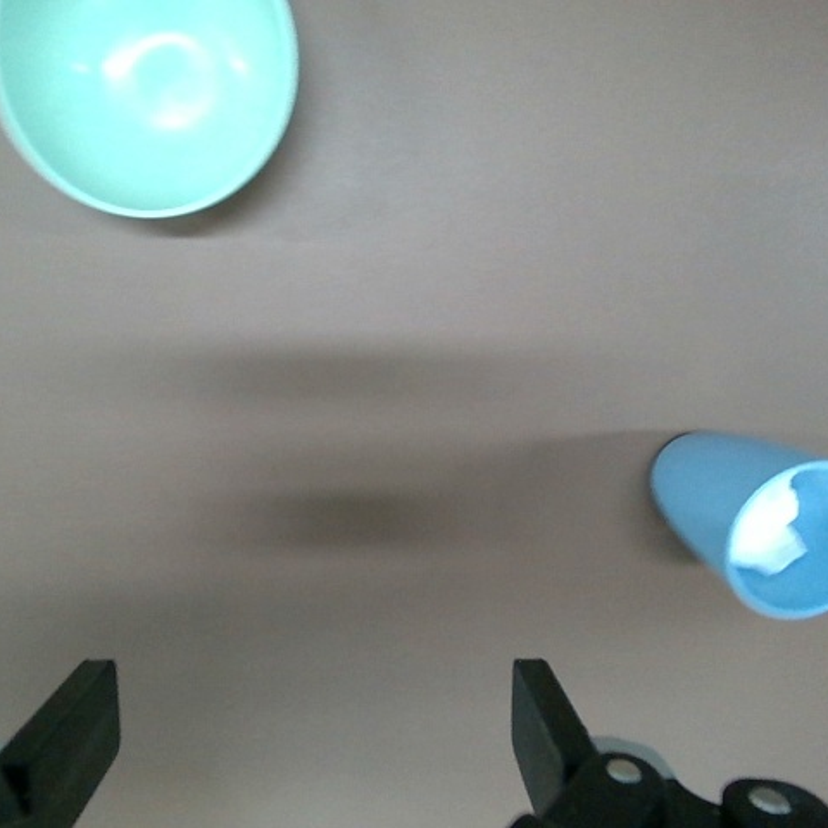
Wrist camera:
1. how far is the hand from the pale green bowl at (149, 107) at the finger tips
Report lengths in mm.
299 mm
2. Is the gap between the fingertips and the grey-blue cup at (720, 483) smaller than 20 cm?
no
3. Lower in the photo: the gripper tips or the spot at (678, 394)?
the gripper tips
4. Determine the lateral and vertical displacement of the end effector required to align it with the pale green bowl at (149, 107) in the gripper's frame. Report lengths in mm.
left 97 mm, then up 206 mm
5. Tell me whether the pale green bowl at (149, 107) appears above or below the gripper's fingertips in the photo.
above
